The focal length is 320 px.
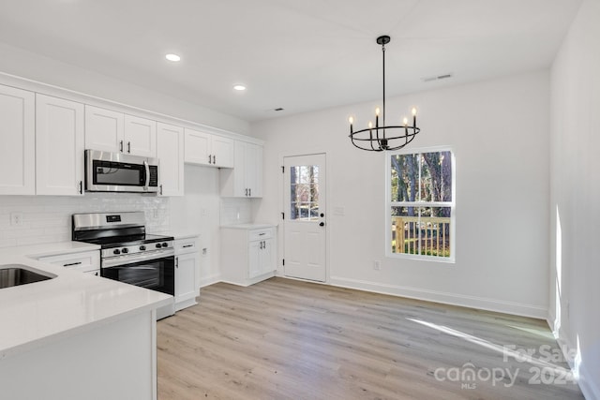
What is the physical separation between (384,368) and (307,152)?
3.44m

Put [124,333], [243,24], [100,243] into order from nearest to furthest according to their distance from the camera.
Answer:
[124,333] → [243,24] → [100,243]

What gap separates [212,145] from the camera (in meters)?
4.63

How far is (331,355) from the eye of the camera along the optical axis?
9.09 feet

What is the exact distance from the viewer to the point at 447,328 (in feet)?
10.9

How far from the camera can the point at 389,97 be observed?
14.6 ft

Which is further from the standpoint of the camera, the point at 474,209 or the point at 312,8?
the point at 474,209

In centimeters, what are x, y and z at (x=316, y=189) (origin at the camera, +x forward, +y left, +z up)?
(516, -26, 17)

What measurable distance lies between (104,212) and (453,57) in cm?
409

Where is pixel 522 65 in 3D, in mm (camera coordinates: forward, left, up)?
(3428, -2381, 1444)

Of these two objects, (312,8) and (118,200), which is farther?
(118,200)

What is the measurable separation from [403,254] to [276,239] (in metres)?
2.12

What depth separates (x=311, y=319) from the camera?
11.7 feet

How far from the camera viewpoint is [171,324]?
3.44 meters

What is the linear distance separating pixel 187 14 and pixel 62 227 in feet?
8.06

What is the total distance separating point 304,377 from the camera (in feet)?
8.00

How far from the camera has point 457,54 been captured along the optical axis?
3.18 metres

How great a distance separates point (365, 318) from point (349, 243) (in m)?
1.39

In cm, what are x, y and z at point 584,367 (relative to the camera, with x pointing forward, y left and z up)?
(224, -199, -117)

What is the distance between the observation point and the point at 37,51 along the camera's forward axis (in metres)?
3.07

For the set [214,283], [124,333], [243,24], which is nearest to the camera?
[124,333]

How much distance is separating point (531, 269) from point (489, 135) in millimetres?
1613
